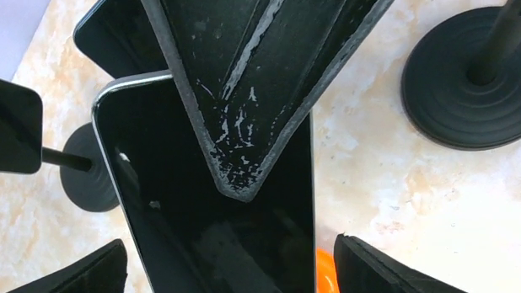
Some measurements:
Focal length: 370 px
The dark phone @ (114, 36): still ahead of the fingertips after they advance 3.2 inches in the direction they face? Return a boolean.
Answer: true
Relative to the gripper, how far over to the left or right is the dark phone @ (114, 36) in inches?
Answer: Close to 3.4 inches to the left.
